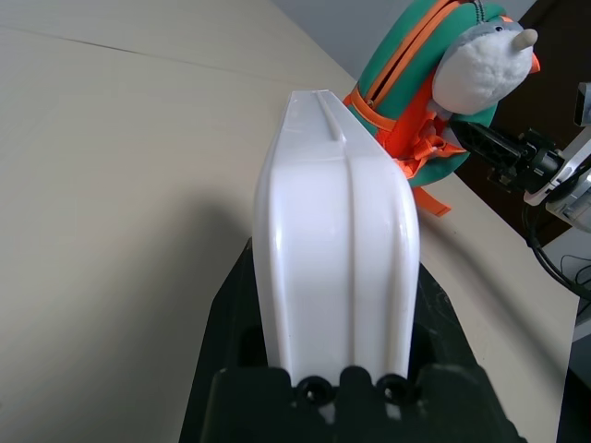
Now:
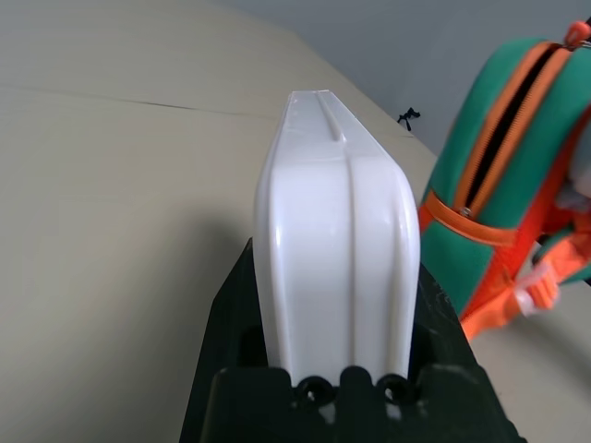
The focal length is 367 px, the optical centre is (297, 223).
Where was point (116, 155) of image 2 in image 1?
[33, 94]
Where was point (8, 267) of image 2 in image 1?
out of view
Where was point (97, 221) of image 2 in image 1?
[4, 166]
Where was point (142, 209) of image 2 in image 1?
[63, 155]
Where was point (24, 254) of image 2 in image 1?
out of view
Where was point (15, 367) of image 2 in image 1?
out of view
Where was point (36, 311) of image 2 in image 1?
out of view
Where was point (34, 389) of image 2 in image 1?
out of view
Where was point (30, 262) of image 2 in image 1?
out of view
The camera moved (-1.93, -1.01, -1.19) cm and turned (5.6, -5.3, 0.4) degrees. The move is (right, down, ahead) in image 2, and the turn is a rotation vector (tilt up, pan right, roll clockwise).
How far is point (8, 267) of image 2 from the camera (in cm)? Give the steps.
Same point in image 1: out of view, so can't triangulate
Depth by eye ≈ 19.8 cm
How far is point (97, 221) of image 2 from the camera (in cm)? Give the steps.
Same point in image 1: (4, 166)
Lens distortion: small
Corrected for the turn = (4, 166) rotated by (-5.6, 5.3, -0.4) degrees = (58, 207)
Parallax in x = 58 − 97 = -39 px
Pixels from centre = 58 − 297 = -239 px
Depth = (focal length × move right − pixels from centre × move ahead) ÷ parallax = (367 × (-1.93) − (-239) × (-1.19)) ÷ (-39) = (-708.31 − 284.41) ÷ (-39) = -992.72 ÷ (-39) = 25.5 cm
